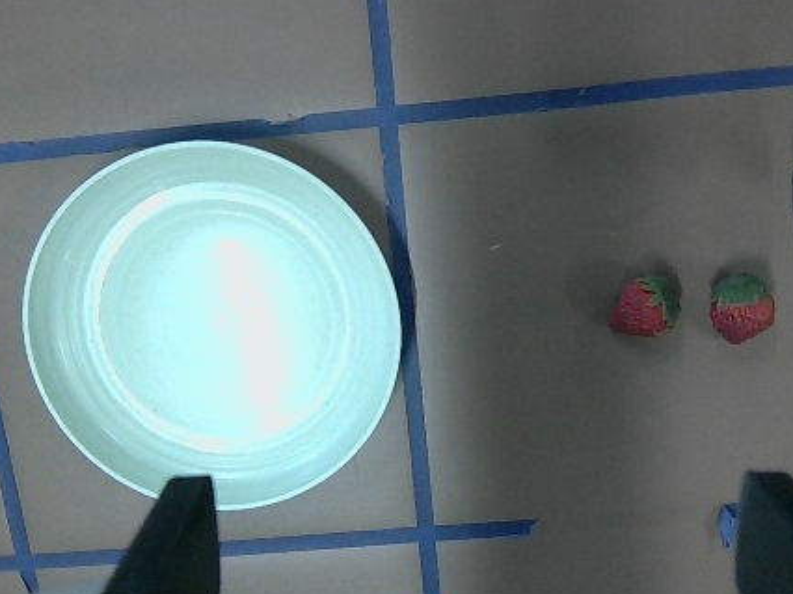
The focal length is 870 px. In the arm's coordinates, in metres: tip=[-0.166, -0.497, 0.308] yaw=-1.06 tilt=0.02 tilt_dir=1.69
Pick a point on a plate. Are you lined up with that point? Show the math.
Plate: at (215, 334)
Spot straight below the gripper: (458, 247)
Error right in the image ≈ -0.130 m
Error up in the image ≈ -0.044 m
Image right, in the arm's axes = (cos(yaw), sin(yaw)) = (cos(-1.06), sin(-1.06)) = (0.489, -0.872)
Image up, in the arm's axes = (-sin(yaw), cos(yaw)) = (0.872, 0.489)
Move = error right · image right + error up · image up = -0.130 · (0.489, -0.872) + (-0.044) · (0.872, 0.489) = (-0.102, 0.092) m
Goal = tip + move = (-0.166, -0.497) + (-0.102, 0.092) = (-0.268, -0.405) m
Distance to move = √((-0.102)² + 0.092²) = 0.137 m
Lined up (within 0.02 m)? 0.137 ≥ 0.02, so no
